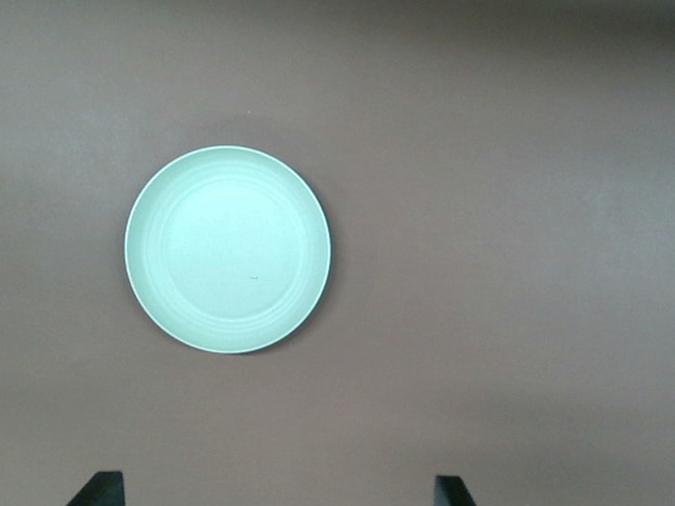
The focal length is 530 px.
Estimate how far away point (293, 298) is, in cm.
59.2
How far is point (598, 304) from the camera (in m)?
0.59
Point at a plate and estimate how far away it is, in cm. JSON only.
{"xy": [226, 231], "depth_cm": 59.4}
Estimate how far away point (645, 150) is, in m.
0.58
